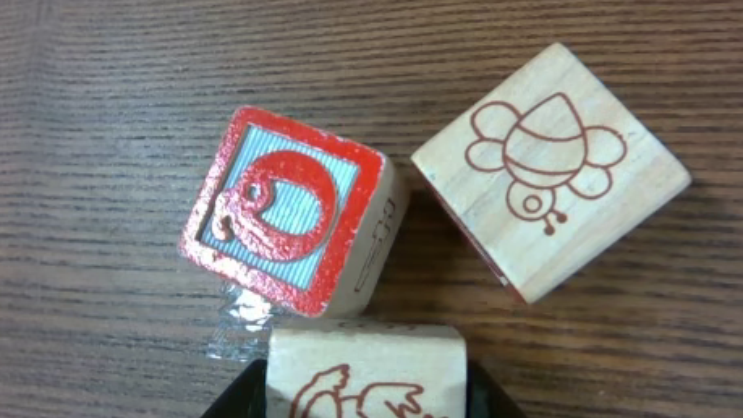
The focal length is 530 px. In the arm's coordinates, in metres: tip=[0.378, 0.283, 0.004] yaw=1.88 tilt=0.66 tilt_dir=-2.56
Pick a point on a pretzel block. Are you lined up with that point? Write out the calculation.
Pretzel block: at (303, 195)
Where the gripper would land if it went straight down: (364, 386)
Gap right in the picture ≈ -0.007 m
Gap up in the picture ≈ 0.033 m
Picture right, in the arm's axes = (cos(yaw), sin(yaw)) = (cos(1.88), sin(1.88)) = (-0.304, 0.953)
Picture up, in the arm's axes = (-sin(yaw), cos(yaw)) = (-0.953, -0.304)
Move = gap right × picture right + gap up × picture up = -0.007 × (-0.304, 0.953) + 0.033 × (-0.953, -0.304) = (-0.029, -0.017) m
New position = tip + move = (0.378, 0.283) + (-0.029, -0.017) = (0.349, 0.266) m
Distance to move = √((-0.029)² + (-0.017)²) = 0.034 m
Lined up (within 0.02 m)? 0.034 ≥ 0.02, so no
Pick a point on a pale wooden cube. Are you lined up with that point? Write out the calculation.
Pale wooden cube: at (549, 170)
Where the gripper would land if it went straight down: (364, 386)
Gap right in the picture ≈ 0.032 m
Gap up in the picture ≈ 0.035 m
Picture right, in the arm's axes = (cos(yaw), sin(yaw)) = (cos(1.88), sin(1.88)) = (-0.304, 0.953)
Picture up, in the arm's axes = (-sin(yaw), cos(yaw)) = (-0.953, -0.304)
Move = gap right × picture right + gap up × picture up = 0.032 × (-0.304, 0.953) + 0.035 × (-0.953, -0.304) = (-0.043, 0.020) m
New position = tip + move = (0.378, 0.283) + (-0.043, 0.020) = (0.335, 0.303) m
Distance to move = √((-0.043)² + 0.020²) = 0.047 m
Lined up (within 0.02 m)? 0.047 ≥ 0.02, so no
